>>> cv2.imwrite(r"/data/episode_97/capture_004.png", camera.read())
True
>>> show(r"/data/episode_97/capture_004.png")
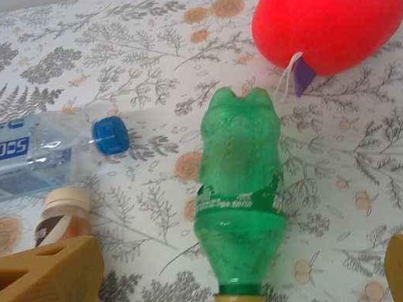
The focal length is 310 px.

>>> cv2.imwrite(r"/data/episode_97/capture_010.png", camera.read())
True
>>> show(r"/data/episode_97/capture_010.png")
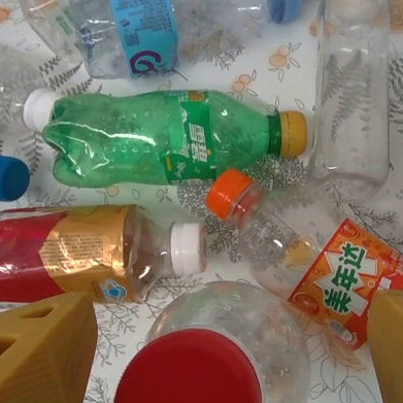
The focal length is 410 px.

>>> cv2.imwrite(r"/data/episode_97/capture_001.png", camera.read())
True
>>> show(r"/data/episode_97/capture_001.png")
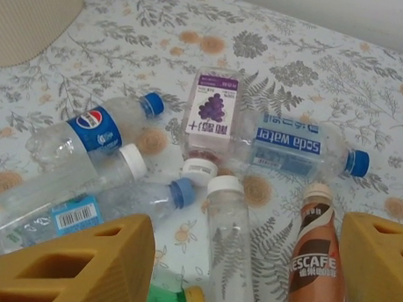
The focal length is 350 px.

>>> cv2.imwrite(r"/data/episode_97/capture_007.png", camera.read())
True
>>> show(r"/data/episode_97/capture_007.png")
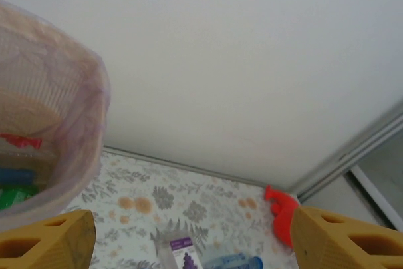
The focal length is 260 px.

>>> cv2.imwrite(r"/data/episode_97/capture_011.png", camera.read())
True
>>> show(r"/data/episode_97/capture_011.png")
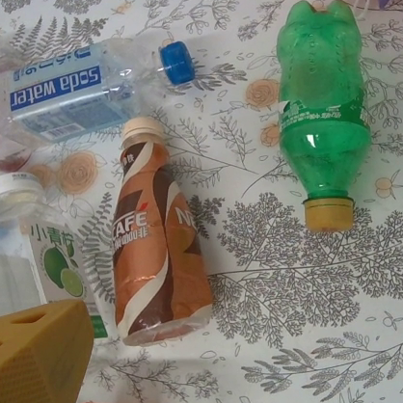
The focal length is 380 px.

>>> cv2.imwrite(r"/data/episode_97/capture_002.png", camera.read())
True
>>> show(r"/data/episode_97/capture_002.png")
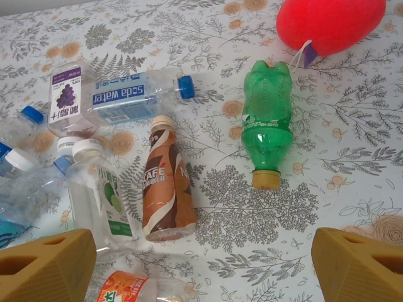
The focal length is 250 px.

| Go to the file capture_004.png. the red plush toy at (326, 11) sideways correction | 0.06 m to the right |
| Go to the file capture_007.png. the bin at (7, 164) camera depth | 0.32 m |
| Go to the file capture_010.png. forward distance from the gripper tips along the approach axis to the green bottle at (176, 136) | 0.15 m |
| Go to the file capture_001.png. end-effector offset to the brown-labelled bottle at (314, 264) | 0.06 m to the right, 0.20 m down, 0.15 m forward |
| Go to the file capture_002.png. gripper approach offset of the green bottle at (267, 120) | 0.20 m |
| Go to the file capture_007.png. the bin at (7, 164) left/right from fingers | 0.23 m to the left |
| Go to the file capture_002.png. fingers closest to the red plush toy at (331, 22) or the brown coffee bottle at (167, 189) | The brown coffee bottle |
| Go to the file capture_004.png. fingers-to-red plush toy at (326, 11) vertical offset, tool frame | 0.06 m up |
